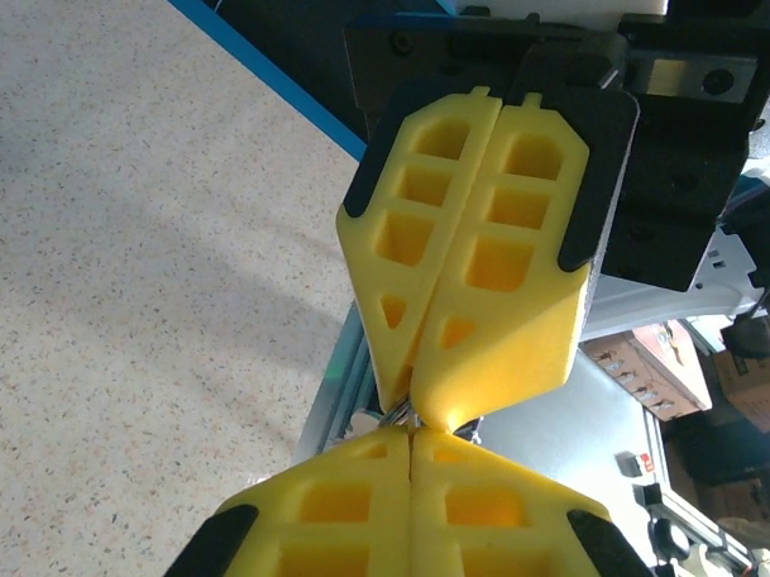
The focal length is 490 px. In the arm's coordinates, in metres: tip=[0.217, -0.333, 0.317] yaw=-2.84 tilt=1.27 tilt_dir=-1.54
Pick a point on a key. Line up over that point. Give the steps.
Key: pixel (401, 409)
Where the gripper would land: below the image
Offset right in the image ≈ -0.008 m
Offset up in the image ≈ 0.004 m
Image right, in the arm's axes = (cos(yaw), sin(yaw)) = (cos(-2.84), sin(-2.84)) = (-0.955, -0.297)
Image up, in the arm's axes = (-sin(yaw), cos(yaw)) = (0.297, -0.955)
Move = offset right × image right + offset up × image up = -0.008 × (-0.955, -0.297) + 0.004 × (0.297, -0.955) = (0.009, -0.001) m
Target = tip + move = (0.217, -0.333) + (0.009, -0.001) = (0.226, -0.334) m
Distance to move = √(0.009² + (-0.001)²) = 0.009 m
Already lined up (within 0.02 m)? 0.009 < 0.02, so yes
